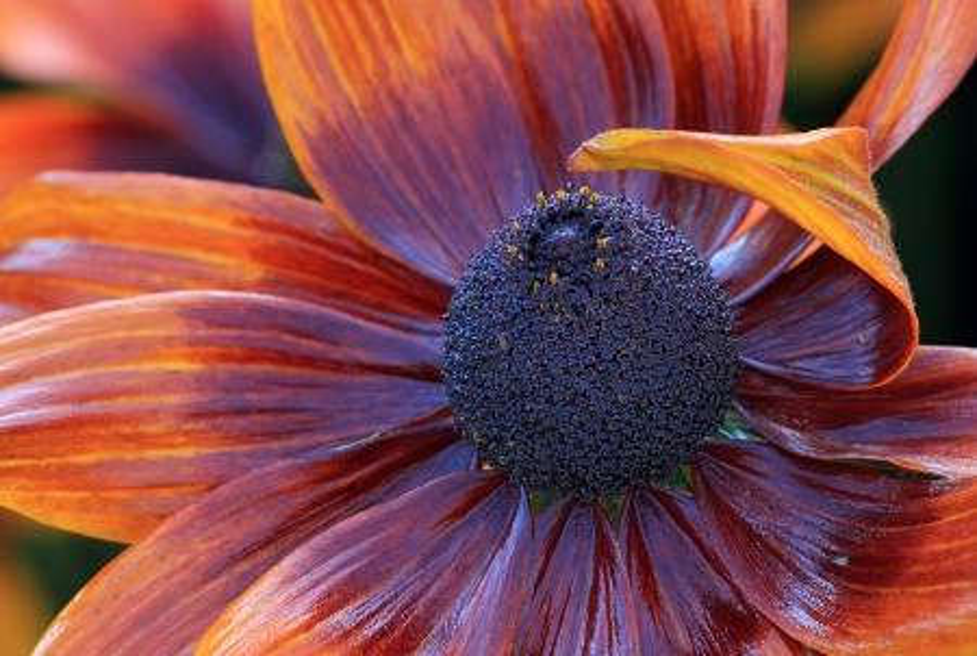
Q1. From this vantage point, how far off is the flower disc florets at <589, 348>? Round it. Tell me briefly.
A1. Maybe 16 centimetres.

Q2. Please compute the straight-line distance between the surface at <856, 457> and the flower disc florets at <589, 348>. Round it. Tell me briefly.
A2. Roughly 2 centimetres in a straight line.

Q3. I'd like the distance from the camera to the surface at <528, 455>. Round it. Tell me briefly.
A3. Depth: 16 centimetres.

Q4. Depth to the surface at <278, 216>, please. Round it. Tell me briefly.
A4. That's 18 centimetres.

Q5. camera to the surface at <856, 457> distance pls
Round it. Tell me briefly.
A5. I'd estimate 16 centimetres.

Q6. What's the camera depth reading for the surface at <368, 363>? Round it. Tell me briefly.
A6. I'd estimate 18 centimetres.

